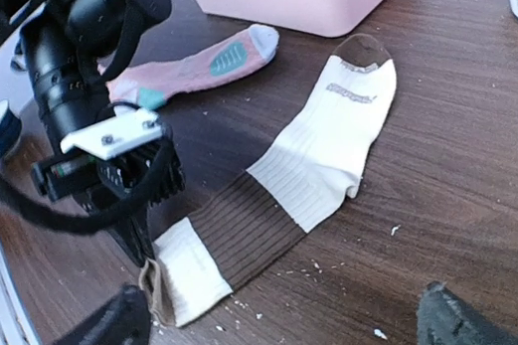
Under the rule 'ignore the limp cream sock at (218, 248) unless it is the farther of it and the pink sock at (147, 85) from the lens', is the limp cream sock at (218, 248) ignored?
yes
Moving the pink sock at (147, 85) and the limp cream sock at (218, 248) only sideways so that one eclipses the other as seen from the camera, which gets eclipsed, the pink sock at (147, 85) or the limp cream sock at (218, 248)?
the pink sock
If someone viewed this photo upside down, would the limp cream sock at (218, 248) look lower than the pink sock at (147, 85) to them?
no
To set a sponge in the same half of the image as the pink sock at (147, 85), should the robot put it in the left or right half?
left
